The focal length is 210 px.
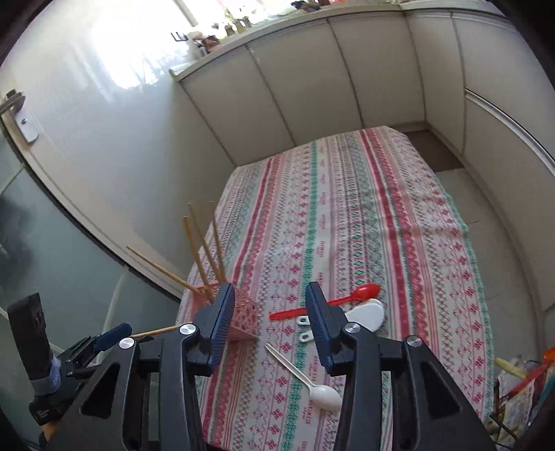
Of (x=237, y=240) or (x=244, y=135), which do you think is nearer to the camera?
(x=237, y=240)

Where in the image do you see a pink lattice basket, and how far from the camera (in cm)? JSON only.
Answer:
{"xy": [245, 317], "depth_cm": 31.6}

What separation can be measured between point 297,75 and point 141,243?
3.168 feet

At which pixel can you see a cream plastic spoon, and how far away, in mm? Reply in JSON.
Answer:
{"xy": [325, 397], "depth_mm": 227}

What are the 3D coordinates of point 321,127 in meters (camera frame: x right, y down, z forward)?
(0.269, -0.573, 1.021)

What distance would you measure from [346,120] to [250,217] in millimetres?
832

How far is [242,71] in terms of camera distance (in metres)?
0.809

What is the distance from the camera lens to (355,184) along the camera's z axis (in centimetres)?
45.9

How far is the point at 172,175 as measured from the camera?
2.564 feet

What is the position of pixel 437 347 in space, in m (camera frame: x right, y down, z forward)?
(0.236, 0.161, 0.200)

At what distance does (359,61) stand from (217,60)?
686 mm

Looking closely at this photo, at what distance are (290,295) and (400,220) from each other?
252 millimetres

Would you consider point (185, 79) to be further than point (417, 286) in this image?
Yes

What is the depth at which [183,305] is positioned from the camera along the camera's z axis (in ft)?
1.451

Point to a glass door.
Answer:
[42, 243]

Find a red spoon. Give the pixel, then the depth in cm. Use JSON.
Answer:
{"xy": [347, 300], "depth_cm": 31.0}

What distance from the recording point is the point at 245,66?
78.5 cm

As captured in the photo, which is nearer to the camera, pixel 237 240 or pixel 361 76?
pixel 237 240

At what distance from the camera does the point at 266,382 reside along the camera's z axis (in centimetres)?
27.8

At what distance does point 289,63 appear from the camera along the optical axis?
0.760 m

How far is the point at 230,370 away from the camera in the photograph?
31.2 cm
